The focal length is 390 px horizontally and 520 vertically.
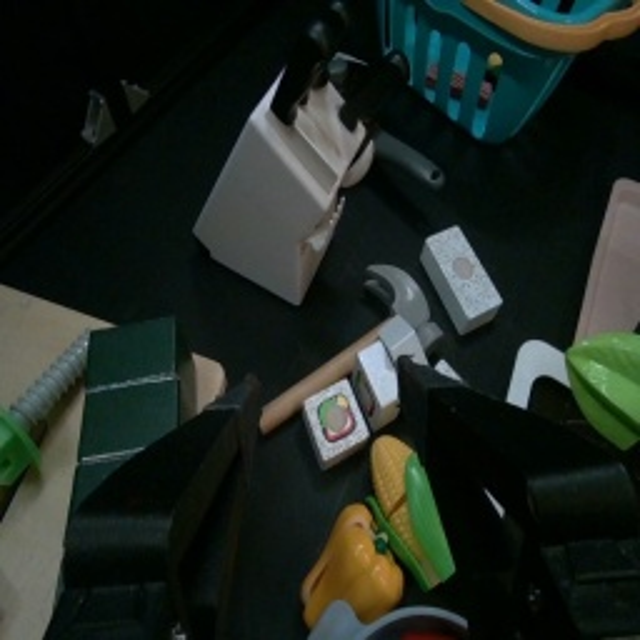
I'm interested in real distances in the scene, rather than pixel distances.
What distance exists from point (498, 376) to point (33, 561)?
0.310 metres

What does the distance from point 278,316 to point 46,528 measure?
202 millimetres

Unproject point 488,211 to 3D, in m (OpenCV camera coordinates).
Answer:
(0.166, -0.083, 0.387)

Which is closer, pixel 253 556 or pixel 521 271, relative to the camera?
pixel 253 556

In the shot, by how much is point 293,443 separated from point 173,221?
203mm

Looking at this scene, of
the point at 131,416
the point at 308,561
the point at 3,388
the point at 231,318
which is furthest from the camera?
the point at 231,318

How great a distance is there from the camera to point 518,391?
0.293 metres

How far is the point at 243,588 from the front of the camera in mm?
255

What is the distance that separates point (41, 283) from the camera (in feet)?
1.130

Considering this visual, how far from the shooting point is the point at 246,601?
25.2cm

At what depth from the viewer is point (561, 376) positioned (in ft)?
0.974

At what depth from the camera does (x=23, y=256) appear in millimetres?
355

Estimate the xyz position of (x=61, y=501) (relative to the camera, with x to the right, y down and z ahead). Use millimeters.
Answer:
(-113, 58, 169)

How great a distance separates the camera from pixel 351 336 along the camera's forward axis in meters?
0.330

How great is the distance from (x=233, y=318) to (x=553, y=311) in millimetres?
280

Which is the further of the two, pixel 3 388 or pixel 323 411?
pixel 323 411

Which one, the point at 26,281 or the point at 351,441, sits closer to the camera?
the point at 351,441

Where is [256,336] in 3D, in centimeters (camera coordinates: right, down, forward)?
(-5.4, 0.8, 32.9)

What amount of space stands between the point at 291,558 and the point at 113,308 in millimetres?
217

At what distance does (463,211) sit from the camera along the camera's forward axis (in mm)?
386

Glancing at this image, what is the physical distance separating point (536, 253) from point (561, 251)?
2.5cm

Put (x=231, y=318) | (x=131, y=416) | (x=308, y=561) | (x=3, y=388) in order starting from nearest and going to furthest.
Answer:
1. (x=131, y=416)
2. (x=3, y=388)
3. (x=308, y=561)
4. (x=231, y=318)

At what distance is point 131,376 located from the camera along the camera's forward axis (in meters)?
0.153
